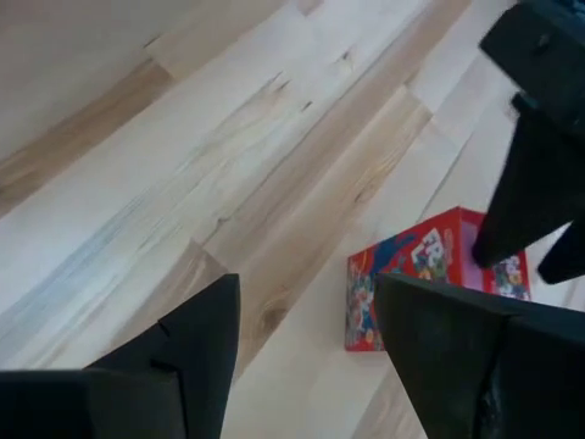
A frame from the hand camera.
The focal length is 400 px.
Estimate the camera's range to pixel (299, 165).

Somewhere near 12.7 inches.

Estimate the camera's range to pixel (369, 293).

Somewhere near 10.8 inches.

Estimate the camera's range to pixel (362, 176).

Somewhere near 13.6 inches.

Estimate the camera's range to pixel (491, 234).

Somewhere near 7.5 inches.

